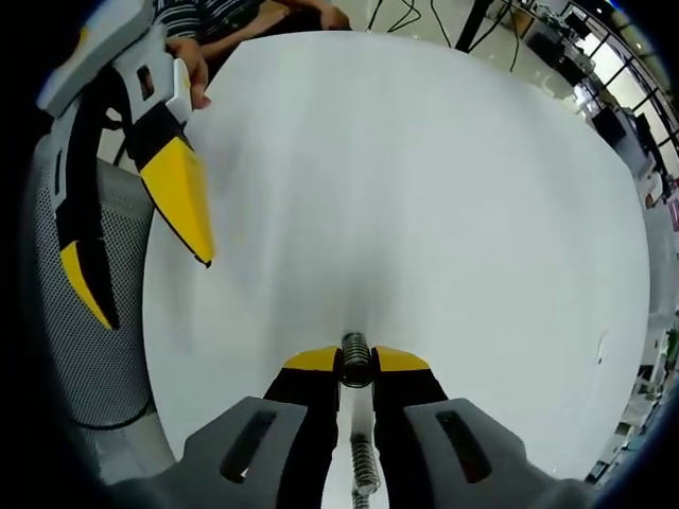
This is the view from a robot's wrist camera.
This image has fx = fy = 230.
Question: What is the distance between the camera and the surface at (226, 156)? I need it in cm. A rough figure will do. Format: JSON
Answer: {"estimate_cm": 17}

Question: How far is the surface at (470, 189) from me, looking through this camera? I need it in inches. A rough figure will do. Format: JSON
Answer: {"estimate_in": 7}

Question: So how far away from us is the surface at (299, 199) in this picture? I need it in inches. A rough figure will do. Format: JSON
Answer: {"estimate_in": 6}

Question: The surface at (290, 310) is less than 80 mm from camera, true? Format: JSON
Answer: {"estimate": false}

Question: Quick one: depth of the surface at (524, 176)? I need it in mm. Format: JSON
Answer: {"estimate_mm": 177}

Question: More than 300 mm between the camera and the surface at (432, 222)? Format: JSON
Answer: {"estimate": false}

